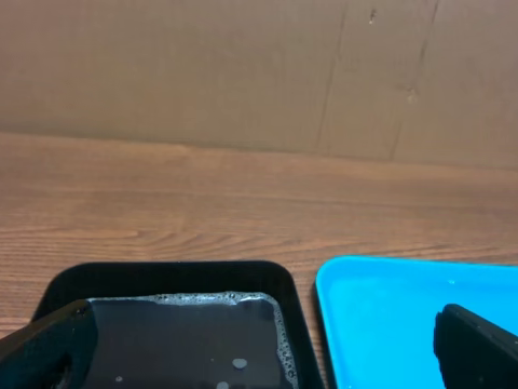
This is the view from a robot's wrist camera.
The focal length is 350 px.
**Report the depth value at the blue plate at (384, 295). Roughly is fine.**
~34 centimeters

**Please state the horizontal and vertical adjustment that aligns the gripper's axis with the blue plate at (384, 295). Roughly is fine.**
Right: 12 centimeters, down: 17 centimeters

